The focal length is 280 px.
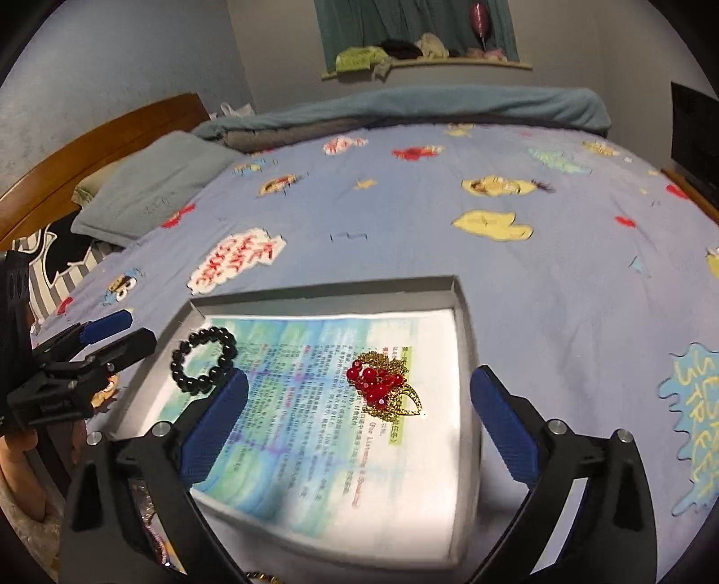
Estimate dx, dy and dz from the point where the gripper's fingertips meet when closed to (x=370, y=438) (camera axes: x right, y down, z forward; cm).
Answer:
(0.8, 5.4, 2.8)

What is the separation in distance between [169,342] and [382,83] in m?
2.18

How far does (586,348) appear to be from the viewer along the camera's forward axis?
152mm

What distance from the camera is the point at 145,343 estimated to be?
13.8 cm

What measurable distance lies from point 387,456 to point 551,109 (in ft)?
3.68

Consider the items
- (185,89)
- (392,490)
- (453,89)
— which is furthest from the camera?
(185,89)

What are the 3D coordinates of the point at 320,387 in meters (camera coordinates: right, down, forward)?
(-0.027, 0.069, 0.196)

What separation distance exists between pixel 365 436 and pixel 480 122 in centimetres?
103.2

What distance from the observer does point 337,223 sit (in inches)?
15.39

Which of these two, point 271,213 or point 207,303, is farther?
point 271,213

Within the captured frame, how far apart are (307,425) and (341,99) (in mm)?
1137

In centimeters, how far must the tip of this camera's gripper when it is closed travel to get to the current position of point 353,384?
6.8

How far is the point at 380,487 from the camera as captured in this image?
13.1cm

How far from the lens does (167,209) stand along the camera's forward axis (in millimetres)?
652

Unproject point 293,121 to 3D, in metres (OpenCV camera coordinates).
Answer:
(-0.257, -0.701, 0.947)

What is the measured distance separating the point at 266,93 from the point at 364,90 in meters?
0.84

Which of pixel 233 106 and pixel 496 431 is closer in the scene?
pixel 496 431

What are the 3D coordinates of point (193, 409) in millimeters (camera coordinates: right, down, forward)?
(-54, 38, 74)

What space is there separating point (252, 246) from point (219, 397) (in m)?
0.35

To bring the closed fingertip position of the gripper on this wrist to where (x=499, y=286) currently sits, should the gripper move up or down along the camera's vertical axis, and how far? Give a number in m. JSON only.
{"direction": "up", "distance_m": 0.043}

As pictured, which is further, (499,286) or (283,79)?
(283,79)

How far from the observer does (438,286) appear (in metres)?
0.21

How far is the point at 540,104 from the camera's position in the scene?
0.65 meters

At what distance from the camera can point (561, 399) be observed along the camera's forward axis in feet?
0.45

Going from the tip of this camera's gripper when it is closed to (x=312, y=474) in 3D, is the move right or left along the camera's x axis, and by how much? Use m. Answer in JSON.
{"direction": "left", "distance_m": 0.029}

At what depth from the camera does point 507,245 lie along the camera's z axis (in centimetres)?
26.5

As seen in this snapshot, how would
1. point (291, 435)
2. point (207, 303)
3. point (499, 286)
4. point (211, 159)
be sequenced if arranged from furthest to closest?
point (211, 159) > point (207, 303) > point (499, 286) > point (291, 435)
